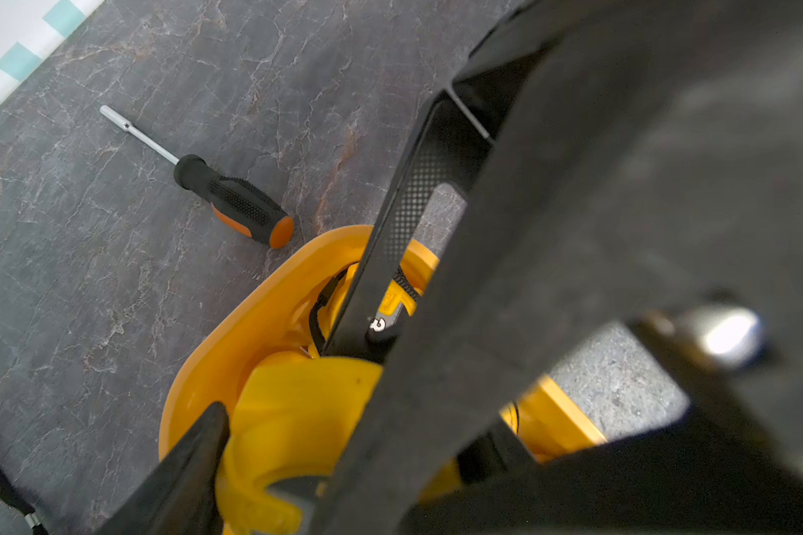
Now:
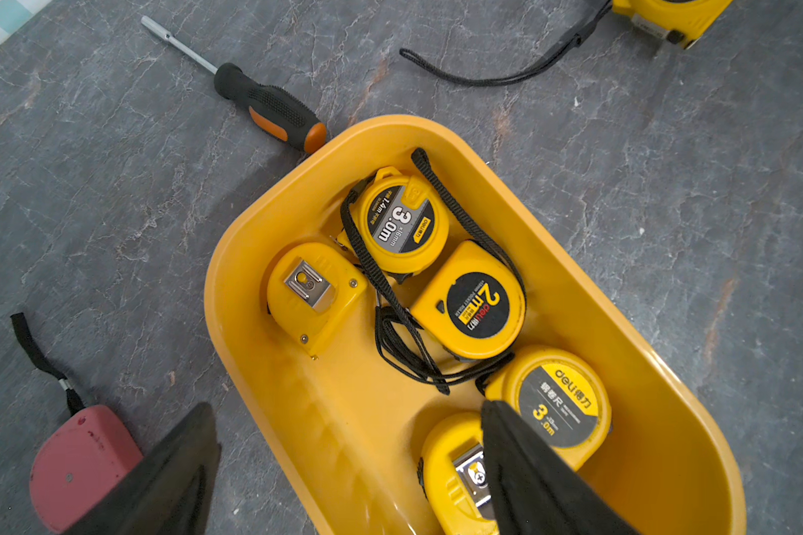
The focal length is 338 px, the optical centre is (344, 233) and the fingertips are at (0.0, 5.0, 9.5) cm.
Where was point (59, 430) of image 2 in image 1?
out of view
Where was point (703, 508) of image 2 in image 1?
out of view
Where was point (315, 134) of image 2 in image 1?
[282, 228]
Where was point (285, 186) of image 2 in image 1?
[257, 299]
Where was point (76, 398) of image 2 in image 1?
out of view
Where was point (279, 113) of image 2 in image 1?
[240, 211]
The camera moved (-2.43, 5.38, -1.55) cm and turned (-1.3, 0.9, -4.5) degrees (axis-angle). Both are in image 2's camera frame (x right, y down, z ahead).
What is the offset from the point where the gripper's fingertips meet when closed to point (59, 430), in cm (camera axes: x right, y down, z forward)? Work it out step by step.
Match in image 1: out of view, so can't triangulate
Depth ≈ 21.4 cm
Right of the camera ≈ -18.1 cm
Down from the camera ≈ 11.8 cm
From the fingertips = (right, down, depth) - fingertips = (-18.1, 11.8, 21.4) - (0.0, 5.0, 9.5) = (-18.1, 6.8, 11.9) cm
Would the fingertips close on that exact spot? no
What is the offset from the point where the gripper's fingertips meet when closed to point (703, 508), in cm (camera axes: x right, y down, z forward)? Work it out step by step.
Match in image 1: out of view, so can't triangulate
Depth ≈ 14.9 cm
Right of the camera ≈ 15.9 cm
Down from the camera ≈ 11.4 cm
From the fingertips = (right, down, depth) - fingertips = (15.9, 11.4, 14.9) - (0.0, 5.0, 9.5) = (15.9, 6.4, 5.4) cm
Would the fingertips close on that exact spot? no
